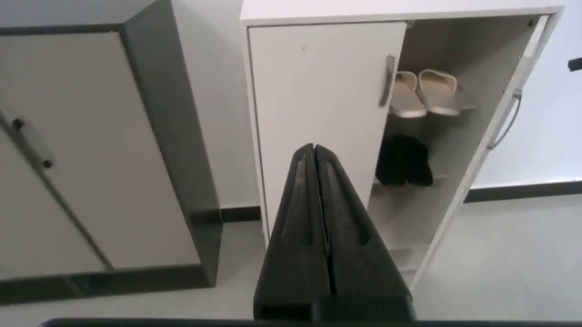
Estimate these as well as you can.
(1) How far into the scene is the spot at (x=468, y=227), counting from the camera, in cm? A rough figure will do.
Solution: 96 centimetres.
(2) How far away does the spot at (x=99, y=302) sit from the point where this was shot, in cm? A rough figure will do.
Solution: 79 centimetres.
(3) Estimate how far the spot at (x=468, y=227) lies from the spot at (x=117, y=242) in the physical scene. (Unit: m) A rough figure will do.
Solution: 1.01 metres.
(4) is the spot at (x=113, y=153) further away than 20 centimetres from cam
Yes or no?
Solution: Yes.
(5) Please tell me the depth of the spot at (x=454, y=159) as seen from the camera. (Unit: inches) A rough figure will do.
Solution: 26 inches.
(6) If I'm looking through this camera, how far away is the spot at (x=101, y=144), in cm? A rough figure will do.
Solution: 50 centimetres.
